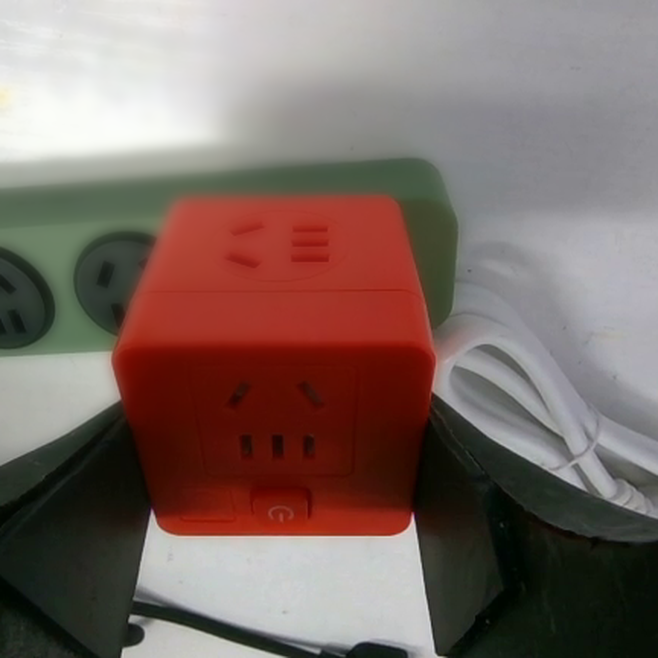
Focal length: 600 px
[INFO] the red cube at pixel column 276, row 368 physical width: 5.8 cm
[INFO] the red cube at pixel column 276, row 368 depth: 10.8 cm
